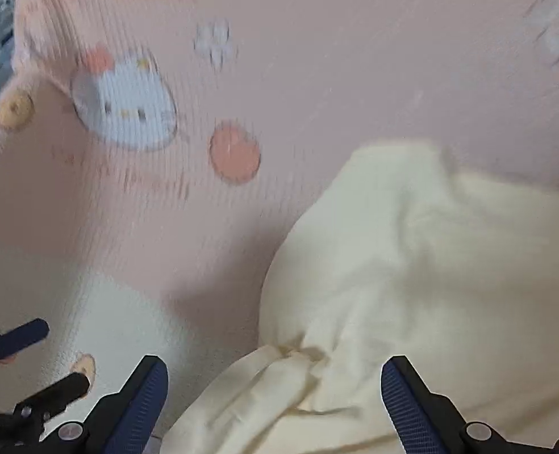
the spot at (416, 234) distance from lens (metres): 0.233
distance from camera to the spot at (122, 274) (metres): 0.370
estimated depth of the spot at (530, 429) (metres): 0.149
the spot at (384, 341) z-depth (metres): 0.221
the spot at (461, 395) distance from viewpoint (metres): 0.182
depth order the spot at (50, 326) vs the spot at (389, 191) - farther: spot at (50, 326)
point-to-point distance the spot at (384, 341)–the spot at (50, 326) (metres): 0.385
